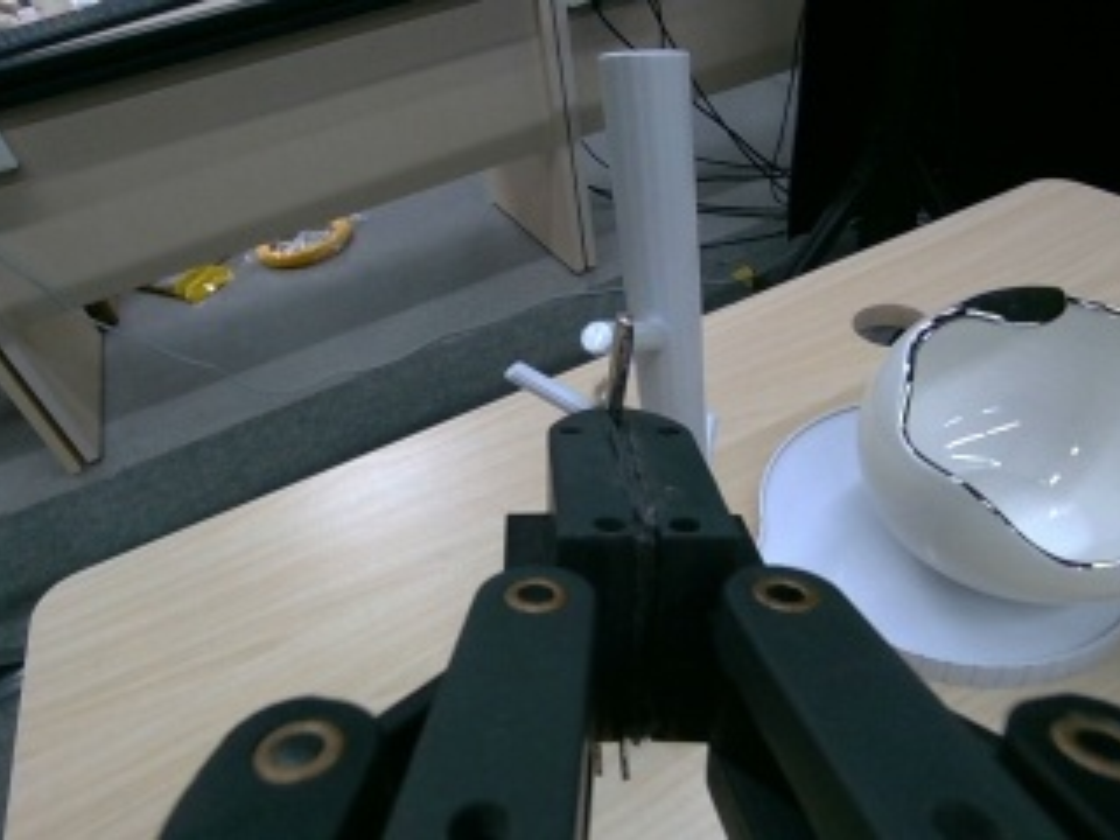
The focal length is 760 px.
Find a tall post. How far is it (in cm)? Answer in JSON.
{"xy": [652, 229], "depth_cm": 18.2}
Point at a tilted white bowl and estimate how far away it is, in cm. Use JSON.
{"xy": [1055, 435], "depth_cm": 35.0}
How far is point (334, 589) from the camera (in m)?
0.40
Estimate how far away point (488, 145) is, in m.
1.55
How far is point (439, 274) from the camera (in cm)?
190.2
